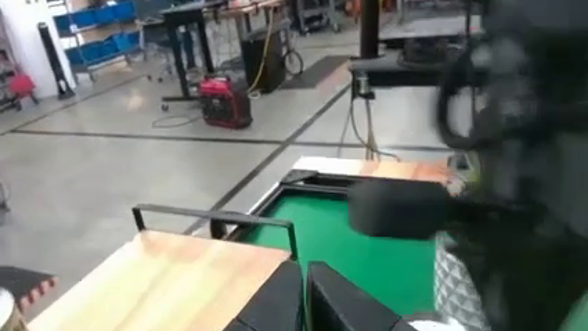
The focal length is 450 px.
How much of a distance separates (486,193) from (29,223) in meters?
3.183

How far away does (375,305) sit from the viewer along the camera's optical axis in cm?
8.0

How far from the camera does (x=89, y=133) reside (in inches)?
171.22

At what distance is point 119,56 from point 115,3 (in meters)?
0.636

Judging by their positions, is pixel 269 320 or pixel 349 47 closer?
pixel 269 320

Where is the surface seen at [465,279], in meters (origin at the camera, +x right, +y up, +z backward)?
(0.174, -0.116, -0.461)

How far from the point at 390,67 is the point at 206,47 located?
3.824m

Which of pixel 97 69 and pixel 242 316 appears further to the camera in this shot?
pixel 97 69

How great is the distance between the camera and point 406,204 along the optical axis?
8.20 inches

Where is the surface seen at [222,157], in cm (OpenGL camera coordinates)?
(-55.3, 6.0, -340.1)

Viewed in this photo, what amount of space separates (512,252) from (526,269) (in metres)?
0.011

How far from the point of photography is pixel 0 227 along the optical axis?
281.1 cm

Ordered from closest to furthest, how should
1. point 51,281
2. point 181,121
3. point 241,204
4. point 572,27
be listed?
point 572,27, point 51,281, point 241,204, point 181,121

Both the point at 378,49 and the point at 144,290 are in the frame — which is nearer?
the point at 144,290

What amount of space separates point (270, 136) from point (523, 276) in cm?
343.5

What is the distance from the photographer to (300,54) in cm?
560.7

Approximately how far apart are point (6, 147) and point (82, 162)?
1307 mm

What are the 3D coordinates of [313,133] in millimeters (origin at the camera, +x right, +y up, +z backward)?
(143, 243, -3566)

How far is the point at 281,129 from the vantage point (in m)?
3.760

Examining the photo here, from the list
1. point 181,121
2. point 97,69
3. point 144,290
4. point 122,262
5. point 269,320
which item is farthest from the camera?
point 97,69

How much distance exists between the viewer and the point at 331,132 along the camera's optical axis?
3.547 meters

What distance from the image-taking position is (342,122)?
370.3 centimetres

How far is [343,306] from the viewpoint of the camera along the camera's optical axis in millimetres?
78
